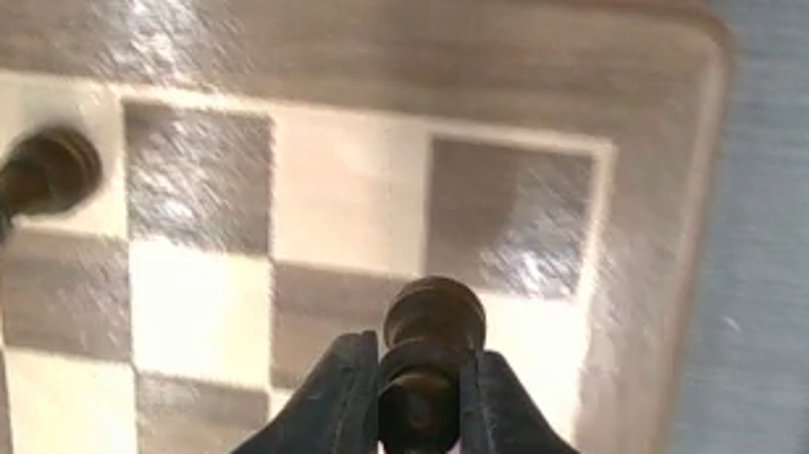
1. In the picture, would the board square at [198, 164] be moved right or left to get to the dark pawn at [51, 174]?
left
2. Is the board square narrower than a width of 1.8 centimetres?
no
